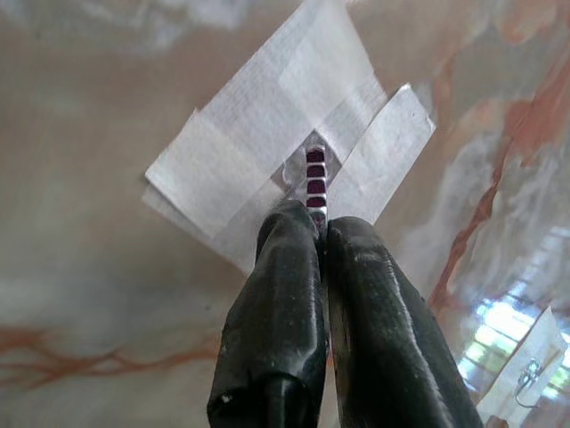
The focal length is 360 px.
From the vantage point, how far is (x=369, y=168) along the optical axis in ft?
0.489

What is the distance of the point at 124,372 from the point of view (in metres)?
0.126

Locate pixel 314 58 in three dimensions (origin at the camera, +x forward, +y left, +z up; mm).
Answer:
(122, -11, 51)

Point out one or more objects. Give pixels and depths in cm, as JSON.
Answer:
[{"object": "purple-banded strip", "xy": [316, 174], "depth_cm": 12.9}]

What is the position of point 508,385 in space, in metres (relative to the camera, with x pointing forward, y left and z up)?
(0.295, -0.186, -0.146)

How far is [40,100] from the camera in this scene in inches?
3.52

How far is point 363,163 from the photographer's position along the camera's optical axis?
0.147 meters

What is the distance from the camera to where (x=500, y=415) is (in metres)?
0.307

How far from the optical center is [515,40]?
17.1 centimetres

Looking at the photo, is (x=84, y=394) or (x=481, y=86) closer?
(x=84, y=394)

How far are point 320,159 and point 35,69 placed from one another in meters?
0.088

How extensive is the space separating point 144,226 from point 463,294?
0.653ft

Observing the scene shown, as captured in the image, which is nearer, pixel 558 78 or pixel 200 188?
pixel 200 188

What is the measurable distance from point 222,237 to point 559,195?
0.794 ft

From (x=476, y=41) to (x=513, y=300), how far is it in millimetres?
192

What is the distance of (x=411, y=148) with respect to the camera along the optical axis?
0.158m

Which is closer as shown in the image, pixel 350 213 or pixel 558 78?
pixel 350 213

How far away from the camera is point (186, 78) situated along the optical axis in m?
0.105
